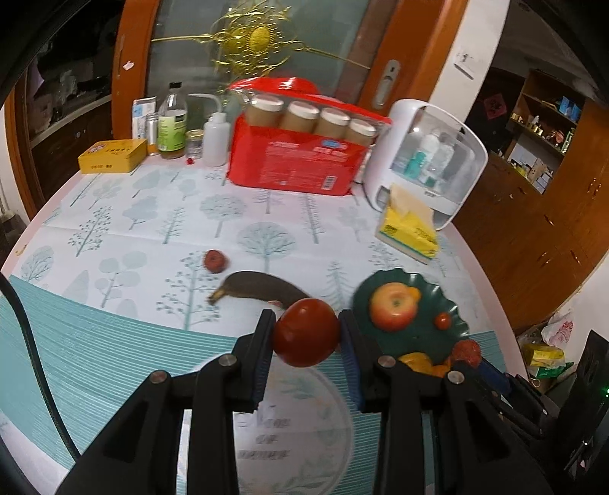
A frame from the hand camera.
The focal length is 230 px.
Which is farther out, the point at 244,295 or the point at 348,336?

the point at 244,295

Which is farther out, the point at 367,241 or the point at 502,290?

the point at 502,290

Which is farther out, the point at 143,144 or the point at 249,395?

the point at 143,144

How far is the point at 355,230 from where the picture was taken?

18.2 inches

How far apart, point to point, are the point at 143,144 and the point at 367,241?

23.0 inches

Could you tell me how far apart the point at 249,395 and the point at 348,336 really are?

1.9 inches

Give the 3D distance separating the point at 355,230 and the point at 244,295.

10.7 inches

